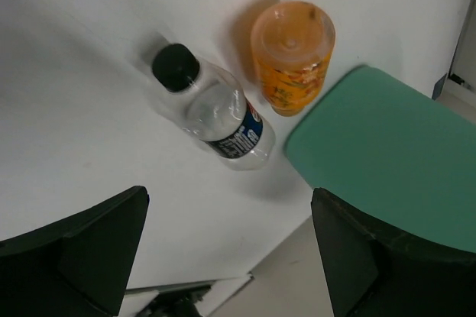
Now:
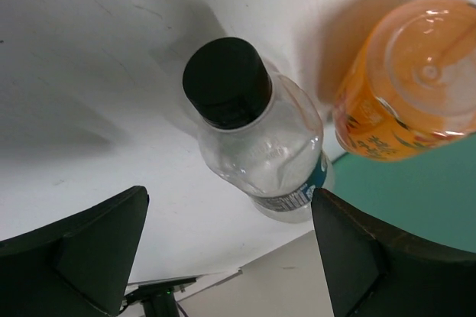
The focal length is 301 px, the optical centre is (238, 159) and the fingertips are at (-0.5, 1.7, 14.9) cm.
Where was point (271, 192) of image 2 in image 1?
[222, 133]
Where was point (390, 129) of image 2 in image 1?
[276, 77]
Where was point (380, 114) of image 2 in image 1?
[267, 70]
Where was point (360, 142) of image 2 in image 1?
[272, 96]
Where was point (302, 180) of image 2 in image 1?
[239, 122]
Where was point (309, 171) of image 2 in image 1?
[242, 115]
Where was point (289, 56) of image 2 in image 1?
[216, 53]
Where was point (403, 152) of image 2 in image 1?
[295, 92]
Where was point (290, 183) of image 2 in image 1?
[231, 125]
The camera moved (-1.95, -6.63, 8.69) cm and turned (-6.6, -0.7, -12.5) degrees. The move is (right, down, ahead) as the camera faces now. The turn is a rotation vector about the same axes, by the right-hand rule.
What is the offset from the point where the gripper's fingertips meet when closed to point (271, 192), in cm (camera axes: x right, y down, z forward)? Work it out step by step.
Match in image 1: (222, 133)
Lens distortion: small
Without the rotation = (222, 133) rotated by (6.6, 0.7, 12.5) degrees = (235, 95)
Parallax in y = 95 − 192 = -97 px
Pixels from centre = 95 − 159 = -64 px
Depth = (focal length × move down − pixels from centre × move ahead) ÷ parallax = (301 × (-6.63) − (-64) × 8.69) ÷ (-97) = (-1995.63 − (-556.16)) ÷ (-97) = -1439.47 ÷ (-97) = 14.8 cm
Right of the camera = (x − centre x) × depth ÷ focal length = (271 − 238) × 14.8 ÷ 301 = 1.6 cm
Down from the camera = (y − centre y) × depth ÷ focal length = (192 − 159) × 14.8 ÷ 301 = 1.6 cm
From the fingertips = (right, down, depth) − fingertips = (1.6, 1.6, 14.8) − (-0.5, 1.7, 14.9) = (2.1, -0.1, -0.1) cm
Between the fingers? maybe
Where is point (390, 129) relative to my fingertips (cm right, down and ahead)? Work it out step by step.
Match in image 1: (276, 77)
Lens distortion: small
Without the rotation = (276, 77) rotated by (6.6, 0.7, 12.5) degrees = (303, 50)
Parallax in x = 303 − 390 = -87 px
Pixels from centre = 303 − 238 = 65 px
Depth = (focal length × move right − pixels from centre × move ahead) ÷ parallax = (301 × (-1.95) − 65 × 8.69) ÷ (-87) = (-586.95 − 564.85) ÷ (-87) = -1151.8 ÷ (-87) = 13.2 cm
Right of the camera = (x − centre x) × depth ÷ focal length = (390 − 238) × 13.2 ÷ 301 = 6.7 cm
Down from the camera = (y − centre y) × depth ÷ focal length = (129 − 159) × 13.2 ÷ 301 = -1.3 cm
From the fingertips = (right, down, depth) − fingertips = (6.7, -1.3, 13.2) − (-0.5, 1.7, 14.9) = (7.2, -3.0, -1.7) cm
Between the fingers? no
